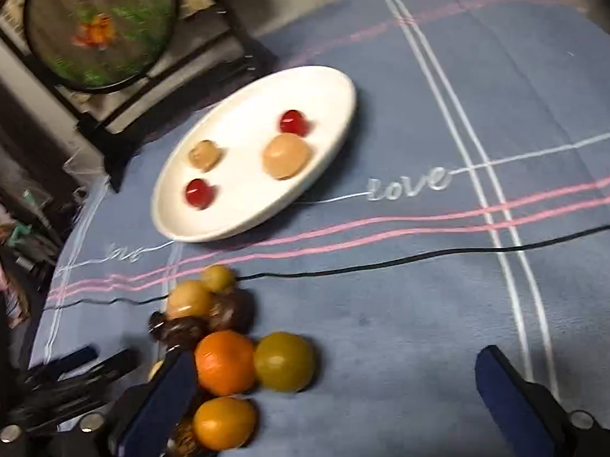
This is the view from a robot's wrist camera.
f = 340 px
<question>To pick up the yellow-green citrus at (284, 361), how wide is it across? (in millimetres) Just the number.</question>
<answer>40</answer>
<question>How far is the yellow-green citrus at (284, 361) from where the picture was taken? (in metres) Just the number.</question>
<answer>0.196</answer>
